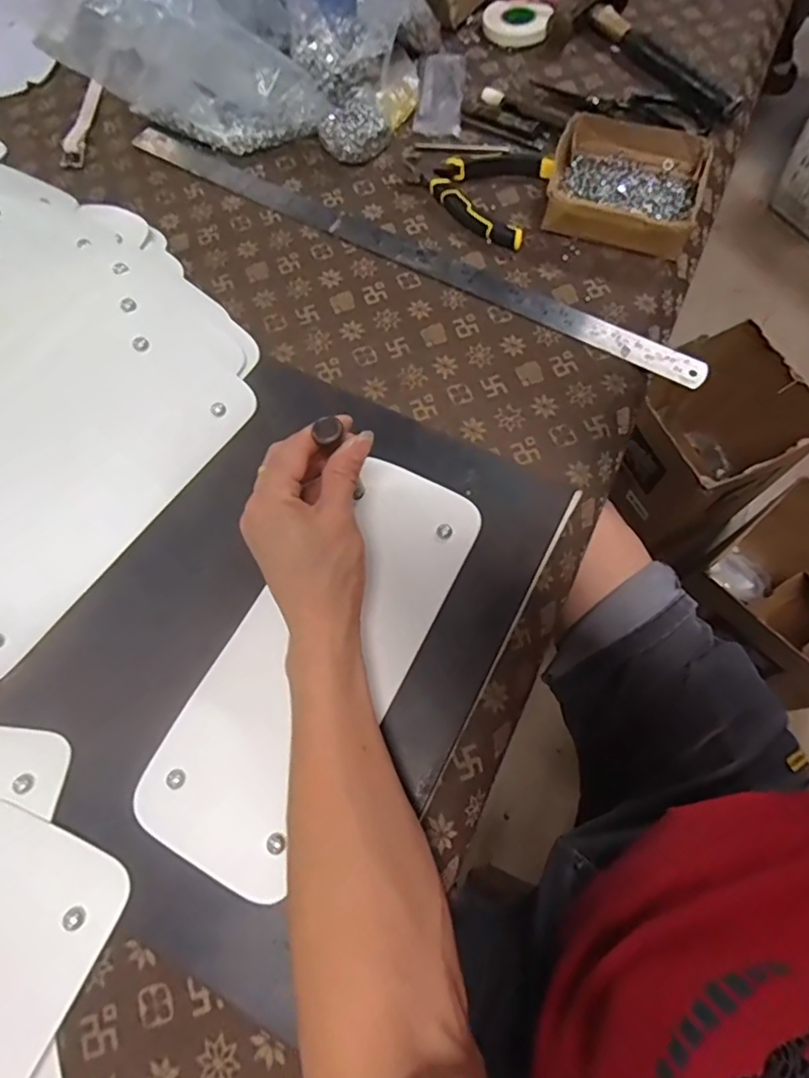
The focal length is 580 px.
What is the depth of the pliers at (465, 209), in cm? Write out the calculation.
Edge pixels: (406, 182), (547, 182)
Real size across the line of sight ≈ 14.0 cm
Size in pixels = 547 − 406 = 141 px
Depth = focal length × real size / size in pixels = 580 × 14.0 / 141 = 57.6 cm
